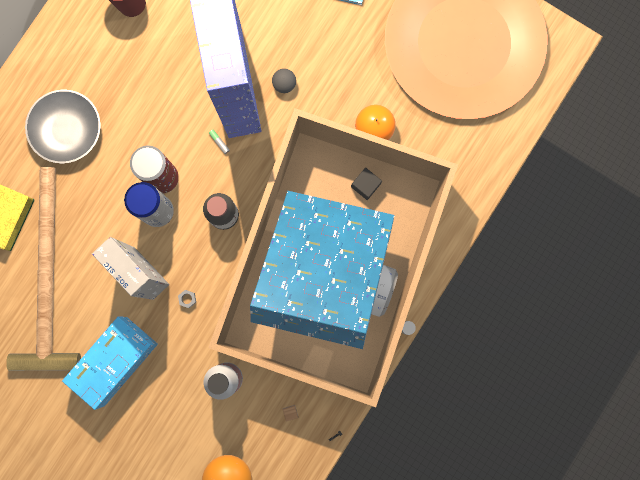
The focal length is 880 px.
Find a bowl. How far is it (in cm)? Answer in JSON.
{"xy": [62, 126], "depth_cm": 143.7}
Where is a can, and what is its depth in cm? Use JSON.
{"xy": [148, 204], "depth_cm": 129.5}
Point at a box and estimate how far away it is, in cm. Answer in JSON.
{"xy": [109, 362], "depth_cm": 133.9}
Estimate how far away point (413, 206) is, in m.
1.429
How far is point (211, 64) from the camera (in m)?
1.153
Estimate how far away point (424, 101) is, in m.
1.431
